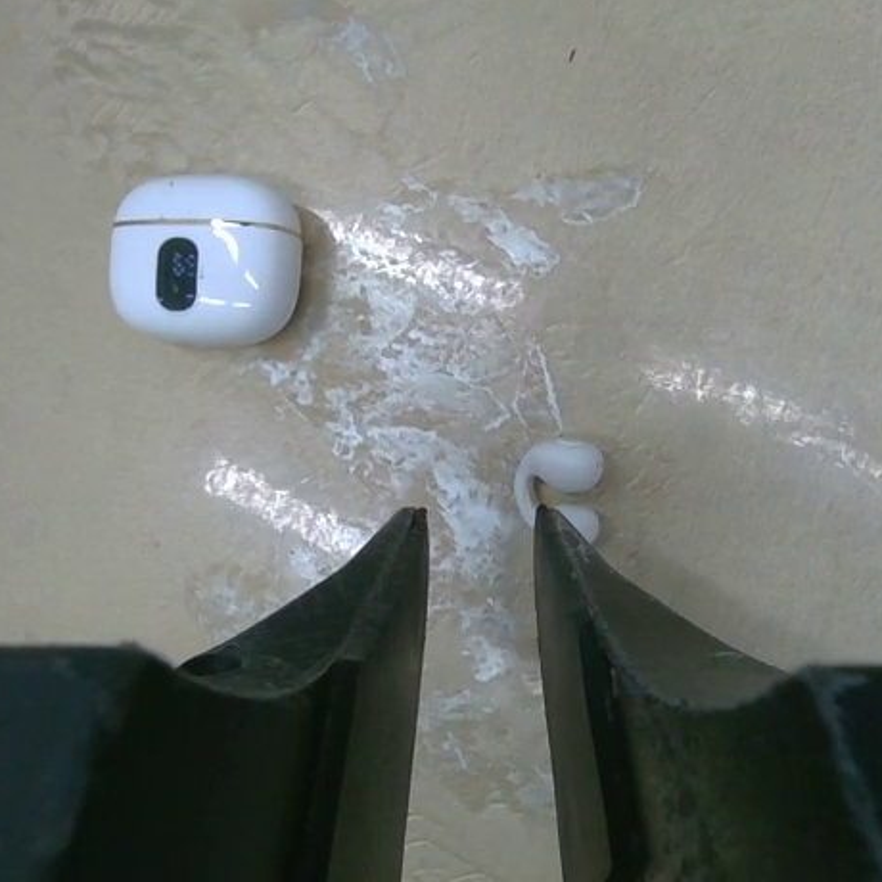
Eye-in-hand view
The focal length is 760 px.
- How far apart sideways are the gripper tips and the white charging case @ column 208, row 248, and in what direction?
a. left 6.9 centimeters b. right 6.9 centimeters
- a. left 6.9 centimeters
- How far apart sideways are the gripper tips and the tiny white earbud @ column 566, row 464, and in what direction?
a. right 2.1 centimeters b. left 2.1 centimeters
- a. right 2.1 centimeters
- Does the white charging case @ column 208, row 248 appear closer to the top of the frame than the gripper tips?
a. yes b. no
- a. yes
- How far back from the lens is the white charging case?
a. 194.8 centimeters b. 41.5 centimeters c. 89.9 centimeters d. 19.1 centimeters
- d. 19.1 centimeters
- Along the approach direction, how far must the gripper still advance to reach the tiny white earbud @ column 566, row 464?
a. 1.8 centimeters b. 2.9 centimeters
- b. 2.9 centimeters
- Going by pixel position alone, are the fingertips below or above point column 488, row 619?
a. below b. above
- b. above
